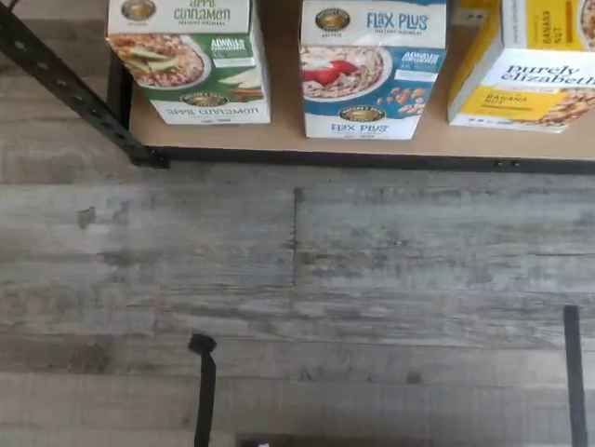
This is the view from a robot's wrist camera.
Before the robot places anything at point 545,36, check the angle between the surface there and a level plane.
1°

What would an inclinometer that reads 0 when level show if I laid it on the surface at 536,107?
88°

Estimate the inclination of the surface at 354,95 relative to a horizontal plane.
82°

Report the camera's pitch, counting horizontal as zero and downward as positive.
80°

